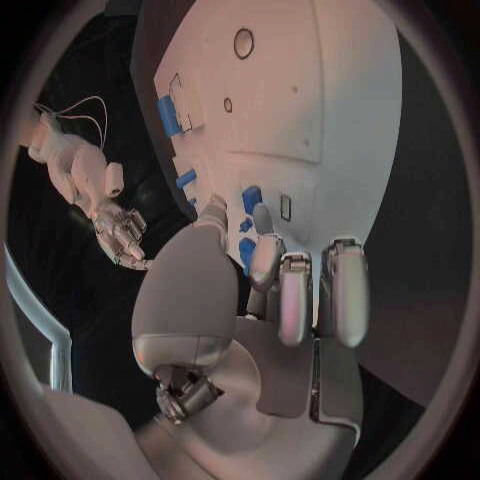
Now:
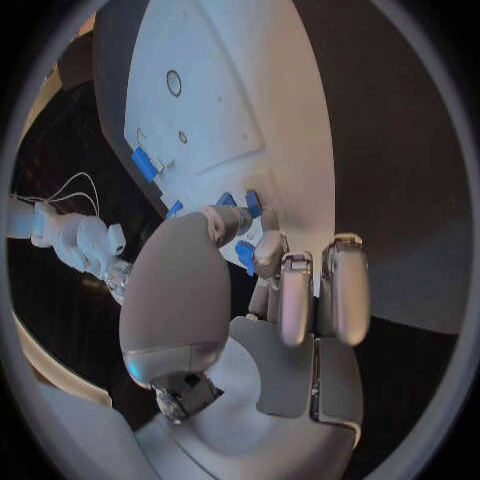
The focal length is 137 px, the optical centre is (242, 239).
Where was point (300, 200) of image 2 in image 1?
[332, 230]
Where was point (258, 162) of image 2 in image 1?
[306, 174]
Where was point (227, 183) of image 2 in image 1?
[261, 177]
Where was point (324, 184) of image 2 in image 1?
[360, 228]
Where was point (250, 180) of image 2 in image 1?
[289, 187]
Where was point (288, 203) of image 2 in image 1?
[318, 228]
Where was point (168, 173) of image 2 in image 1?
[191, 136]
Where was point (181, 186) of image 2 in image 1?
[202, 156]
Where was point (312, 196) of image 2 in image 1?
[345, 233]
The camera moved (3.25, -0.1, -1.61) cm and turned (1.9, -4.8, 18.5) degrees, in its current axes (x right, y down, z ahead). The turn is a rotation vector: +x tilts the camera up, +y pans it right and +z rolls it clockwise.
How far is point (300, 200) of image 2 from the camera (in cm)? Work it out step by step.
Match in image 1: (332, 230)
Lens distortion: too large to triangulate
Depth by eye ≈ 12.3 cm
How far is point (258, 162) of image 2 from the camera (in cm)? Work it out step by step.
Match in image 1: (306, 174)
Lens distortion: too large to triangulate
Depth by eye ≈ 11.9 cm
